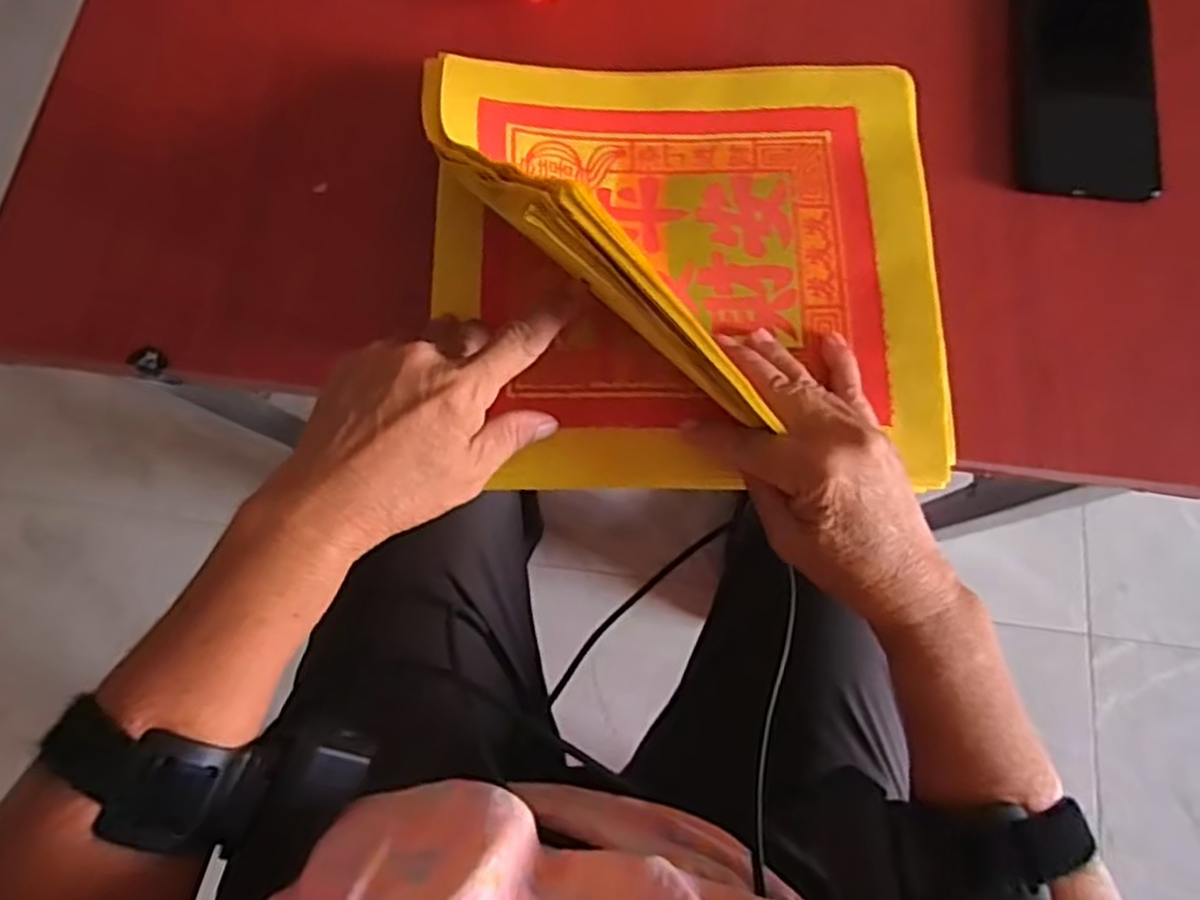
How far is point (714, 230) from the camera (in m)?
0.277
